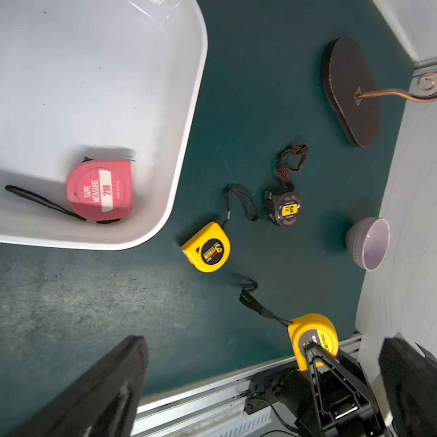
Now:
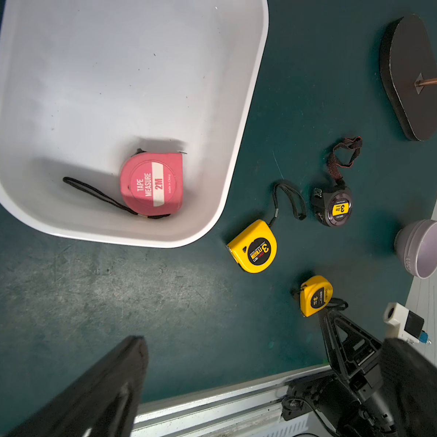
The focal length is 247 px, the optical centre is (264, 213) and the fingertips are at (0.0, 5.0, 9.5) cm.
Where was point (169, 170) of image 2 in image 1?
[117, 177]
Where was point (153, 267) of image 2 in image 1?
[105, 271]
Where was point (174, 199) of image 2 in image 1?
[123, 204]
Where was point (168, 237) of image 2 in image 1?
[118, 240]
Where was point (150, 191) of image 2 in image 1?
[98, 197]
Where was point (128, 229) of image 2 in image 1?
[76, 234]
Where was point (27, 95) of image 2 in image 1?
out of view
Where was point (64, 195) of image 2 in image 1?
[7, 202]
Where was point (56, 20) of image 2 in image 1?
out of view
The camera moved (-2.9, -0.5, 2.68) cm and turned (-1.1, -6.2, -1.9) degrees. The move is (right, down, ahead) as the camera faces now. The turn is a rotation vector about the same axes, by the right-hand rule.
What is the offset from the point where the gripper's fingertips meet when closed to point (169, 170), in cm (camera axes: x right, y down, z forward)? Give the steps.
Same point in image 1: (117, 177)
Lens distortion: small
Without the rotation = (117, 177) rotated by (1.1, 6.2, 1.9) degrees = (152, 170)
Disparity in x = 152 − 169 = -17 px
Pixels from centre = 152 − 264 = -112 px
Depth = (focal length × move right − pixels from centre × move ahead) / disparity = (247 × (-2.9) − (-112) × 2.68) / (-17) = (-716.3 − (-300.16)) / (-17) = -416.14 / (-17) = 24.5 cm
Right of the camera ≈ -9.5 cm
Down from the camera ≈ -4.0 cm
Offset = (right, down, depth) − fingertips = (-9.5, -4.0, 24.5) − (0.0, 5.0, 9.5) = (-9.5, -9.0, 15.0) cm
Between the fingers? no
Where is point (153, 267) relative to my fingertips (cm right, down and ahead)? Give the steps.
Same point in image 1: (105, 271)
Lens distortion: small
Without the rotation = (105, 271) rotated by (1.1, 6.2, 1.9) degrees = (139, 258)
Disparity in x = 139 − 153 = -14 px
Pixels from centre = 139 − 264 = -125 px
Depth = (focal length × move right − pixels from centre × move ahead) / disparity = (247 × (-2.9) − (-125) × 2.68) / (-14) = (-716.3 − (-335)) / (-14) = -381.3 / (-14) = 27.2 cm
Right of the camera ≈ -12.2 cm
Down from the camera ≈ 5.6 cm
Offset = (right, down, depth) − fingertips = (-12.2, 5.6, 27.2) − (0.0, 5.0, 9.5) = (-12.2, 0.6, 17.7) cm
Between the fingers? no
